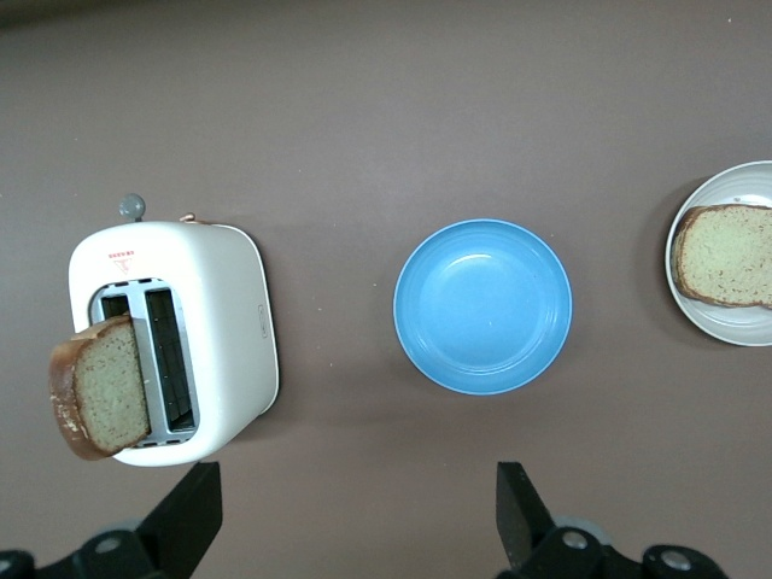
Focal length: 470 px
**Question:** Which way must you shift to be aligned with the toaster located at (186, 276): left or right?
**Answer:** left

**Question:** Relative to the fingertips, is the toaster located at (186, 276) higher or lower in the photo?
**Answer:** higher

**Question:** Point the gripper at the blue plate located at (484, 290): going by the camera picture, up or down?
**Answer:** up

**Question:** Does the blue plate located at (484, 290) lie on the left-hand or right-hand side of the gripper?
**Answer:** right

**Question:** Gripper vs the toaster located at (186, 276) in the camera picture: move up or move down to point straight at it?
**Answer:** up

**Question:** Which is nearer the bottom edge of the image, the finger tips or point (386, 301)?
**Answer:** the finger tips

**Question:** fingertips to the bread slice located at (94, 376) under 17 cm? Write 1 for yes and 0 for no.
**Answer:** 0

